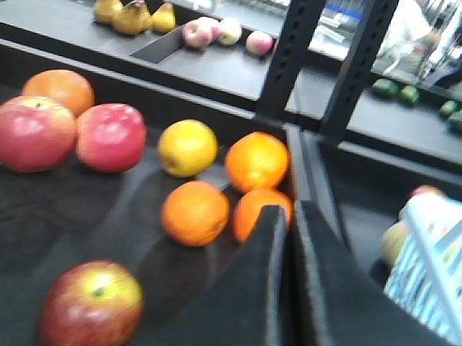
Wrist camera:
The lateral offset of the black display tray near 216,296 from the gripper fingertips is 1.3 cm left.
